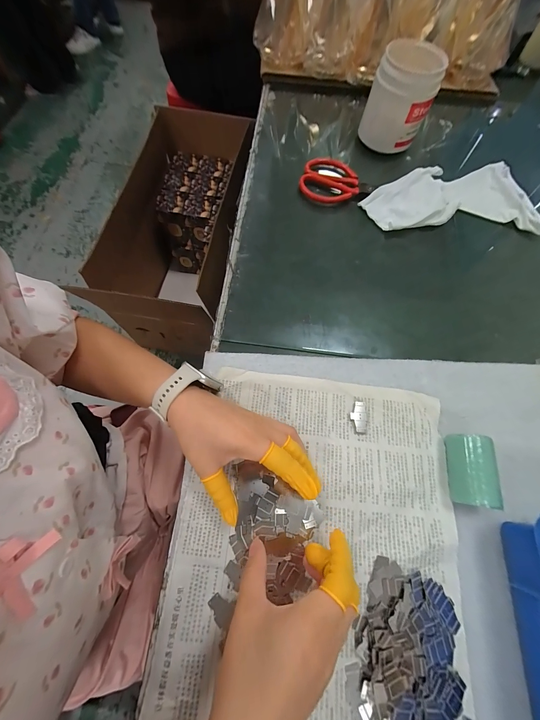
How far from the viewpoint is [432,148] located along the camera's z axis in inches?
24.66

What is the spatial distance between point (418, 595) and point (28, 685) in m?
0.295

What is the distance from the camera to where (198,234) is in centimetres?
100.2

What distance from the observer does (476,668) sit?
0.228 metres

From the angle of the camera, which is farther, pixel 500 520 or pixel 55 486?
pixel 500 520

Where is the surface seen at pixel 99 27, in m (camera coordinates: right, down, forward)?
(-0.902, -1.762, 1.390)

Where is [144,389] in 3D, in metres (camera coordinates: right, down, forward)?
(-0.129, 0.030, 0.268)

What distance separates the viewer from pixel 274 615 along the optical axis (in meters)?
0.178

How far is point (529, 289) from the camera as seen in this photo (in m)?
0.365

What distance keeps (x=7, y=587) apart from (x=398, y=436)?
0.336m

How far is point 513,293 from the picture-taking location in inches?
14.15

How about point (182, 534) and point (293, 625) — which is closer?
point (293, 625)

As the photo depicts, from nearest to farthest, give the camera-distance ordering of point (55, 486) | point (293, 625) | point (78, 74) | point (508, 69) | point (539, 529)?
1. point (293, 625)
2. point (55, 486)
3. point (539, 529)
4. point (508, 69)
5. point (78, 74)

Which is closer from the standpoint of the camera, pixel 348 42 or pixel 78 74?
pixel 348 42

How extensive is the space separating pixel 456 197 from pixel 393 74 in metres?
0.191

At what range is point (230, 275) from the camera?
360 millimetres

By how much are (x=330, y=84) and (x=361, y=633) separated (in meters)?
0.800

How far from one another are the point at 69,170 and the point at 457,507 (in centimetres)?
193.2

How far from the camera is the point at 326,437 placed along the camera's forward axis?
0.290 metres

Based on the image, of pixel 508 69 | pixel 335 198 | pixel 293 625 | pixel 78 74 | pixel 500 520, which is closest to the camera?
pixel 293 625

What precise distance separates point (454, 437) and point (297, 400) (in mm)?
166

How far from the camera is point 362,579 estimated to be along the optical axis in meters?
0.246

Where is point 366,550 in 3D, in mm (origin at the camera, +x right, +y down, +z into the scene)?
(93, 185, 254)
